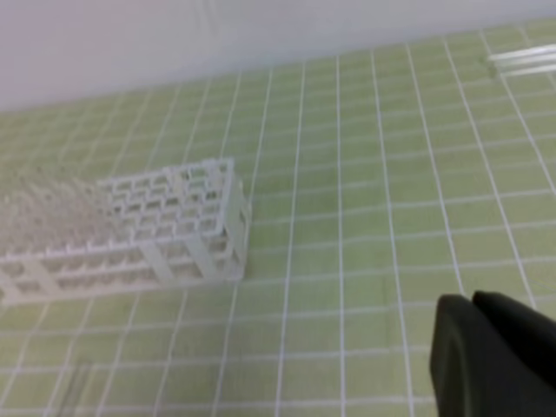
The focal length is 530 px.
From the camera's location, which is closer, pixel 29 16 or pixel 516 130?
pixel 516 130

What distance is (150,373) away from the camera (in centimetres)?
42.7

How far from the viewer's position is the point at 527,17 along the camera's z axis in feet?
2.273

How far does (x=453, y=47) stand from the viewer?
2.239 ft

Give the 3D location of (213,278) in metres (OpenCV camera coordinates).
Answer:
(-0.050, 0.049, 0.475)

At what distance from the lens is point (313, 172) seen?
56.4cm

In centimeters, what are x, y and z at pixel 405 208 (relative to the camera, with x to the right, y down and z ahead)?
(12.7, -1.5, 49.4)

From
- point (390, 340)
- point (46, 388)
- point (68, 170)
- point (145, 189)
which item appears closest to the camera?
point (390, 340)

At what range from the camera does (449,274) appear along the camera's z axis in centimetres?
42.8

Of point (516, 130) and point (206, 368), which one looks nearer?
point (206, 368)

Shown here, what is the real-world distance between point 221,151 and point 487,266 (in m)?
0.336

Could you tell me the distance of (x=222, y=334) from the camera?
0.439 meters

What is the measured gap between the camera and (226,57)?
2.570 ft

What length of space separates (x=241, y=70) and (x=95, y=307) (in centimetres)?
43.3

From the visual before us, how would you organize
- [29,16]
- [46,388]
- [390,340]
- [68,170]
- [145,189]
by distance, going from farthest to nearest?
[29,16] → [68,170] → [145,189] → [46,388] → [390,340]

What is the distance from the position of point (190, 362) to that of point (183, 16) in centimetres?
51.7

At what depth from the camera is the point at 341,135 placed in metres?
0.599

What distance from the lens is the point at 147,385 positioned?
421mm

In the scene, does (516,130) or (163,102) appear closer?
(516,130)

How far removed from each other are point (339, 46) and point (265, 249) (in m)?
0.385

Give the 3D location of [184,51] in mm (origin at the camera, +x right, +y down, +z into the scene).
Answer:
(-124, -254, 783)

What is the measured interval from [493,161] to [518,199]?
2.28 inches

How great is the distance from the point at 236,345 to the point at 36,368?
0.584ft
